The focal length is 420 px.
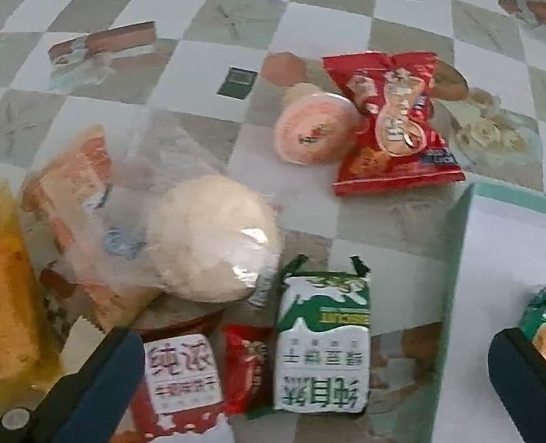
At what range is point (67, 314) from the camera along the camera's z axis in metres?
0.203

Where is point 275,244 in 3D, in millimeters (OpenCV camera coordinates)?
(1, 10, 177)

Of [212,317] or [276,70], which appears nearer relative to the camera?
[212,317]

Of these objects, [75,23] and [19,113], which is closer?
[19,113]

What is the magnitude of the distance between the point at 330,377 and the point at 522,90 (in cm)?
25.1

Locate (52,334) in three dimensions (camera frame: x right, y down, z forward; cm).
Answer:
(-11.7, 5.9, 19.1)

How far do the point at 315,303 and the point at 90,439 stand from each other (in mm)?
119

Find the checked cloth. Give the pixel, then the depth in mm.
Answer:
(249, 21), 284 mm

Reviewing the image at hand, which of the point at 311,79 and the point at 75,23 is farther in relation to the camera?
the point at 75,23

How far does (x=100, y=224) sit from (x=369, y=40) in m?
0.221

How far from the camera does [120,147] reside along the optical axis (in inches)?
9.57

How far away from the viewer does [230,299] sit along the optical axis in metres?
0.180

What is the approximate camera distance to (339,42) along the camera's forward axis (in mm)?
275

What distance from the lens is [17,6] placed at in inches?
12.20

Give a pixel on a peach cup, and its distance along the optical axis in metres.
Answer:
(316,128), 0.216 metres

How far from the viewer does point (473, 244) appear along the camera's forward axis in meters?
0.211

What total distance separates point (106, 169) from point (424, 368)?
0.191 m

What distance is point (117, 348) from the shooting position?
0.095 m

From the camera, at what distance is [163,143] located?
0.242 metres
